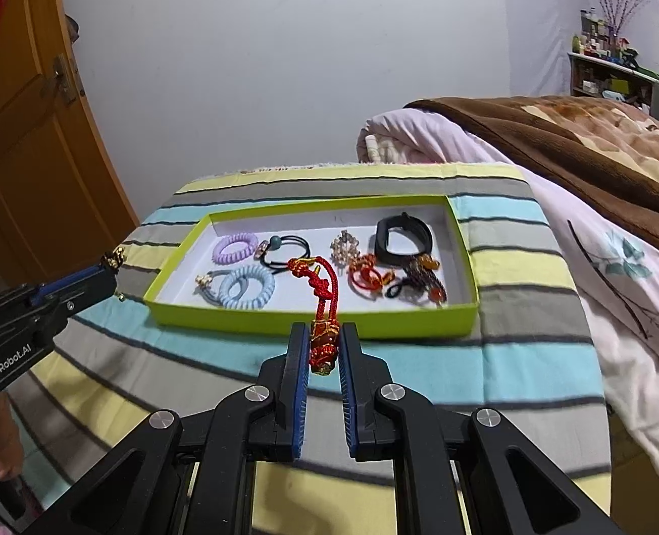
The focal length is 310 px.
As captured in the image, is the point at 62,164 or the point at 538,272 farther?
the point at 62,164

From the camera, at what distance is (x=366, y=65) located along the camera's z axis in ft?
3.821

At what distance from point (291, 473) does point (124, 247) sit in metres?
0.414

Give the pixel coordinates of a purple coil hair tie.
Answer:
(235, 248)

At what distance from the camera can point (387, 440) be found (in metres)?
0.064

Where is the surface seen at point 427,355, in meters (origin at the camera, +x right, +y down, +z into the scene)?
(0.069, 0.062, 0.206)

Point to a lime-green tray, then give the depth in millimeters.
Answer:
(398, 323), 207 millimeters

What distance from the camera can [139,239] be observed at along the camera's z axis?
413mm

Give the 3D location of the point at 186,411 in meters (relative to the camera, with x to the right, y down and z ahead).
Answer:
(-0.106, 0.109, 0.198)

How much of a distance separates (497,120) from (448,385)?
587 millimetres

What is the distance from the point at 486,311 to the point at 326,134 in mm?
1283

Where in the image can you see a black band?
(403, 238)

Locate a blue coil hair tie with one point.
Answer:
(247, 286)

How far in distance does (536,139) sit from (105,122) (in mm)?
1544

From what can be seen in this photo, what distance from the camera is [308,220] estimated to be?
13.48 inches

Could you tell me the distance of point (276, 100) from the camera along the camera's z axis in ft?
3.850

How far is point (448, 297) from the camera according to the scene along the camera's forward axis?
0.783ft

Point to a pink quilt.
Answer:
[626, 299]

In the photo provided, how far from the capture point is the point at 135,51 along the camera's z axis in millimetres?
851

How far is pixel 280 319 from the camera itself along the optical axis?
0.726 feet

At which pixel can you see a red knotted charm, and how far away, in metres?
(323, 349), 0.117 metres

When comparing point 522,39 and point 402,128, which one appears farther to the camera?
point 522,39

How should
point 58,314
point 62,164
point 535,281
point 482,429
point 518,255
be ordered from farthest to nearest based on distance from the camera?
point 62,164 > point 518,255 > point 535,281 > point 58,314 > point 482,429
